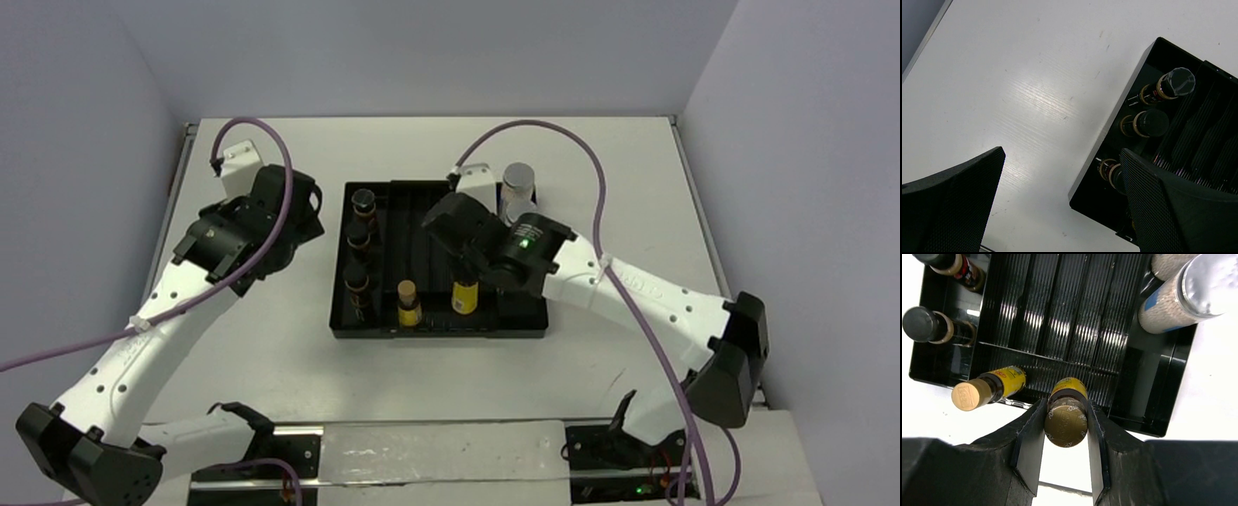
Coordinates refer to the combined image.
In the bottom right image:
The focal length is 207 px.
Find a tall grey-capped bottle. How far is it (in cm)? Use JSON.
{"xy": [1207, 283], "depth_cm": 17.5}
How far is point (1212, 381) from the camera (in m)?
0.341
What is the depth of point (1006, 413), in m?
0.355
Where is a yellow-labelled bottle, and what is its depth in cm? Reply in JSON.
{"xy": [1069, 387], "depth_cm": 16.7}
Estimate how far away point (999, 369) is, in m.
0.270
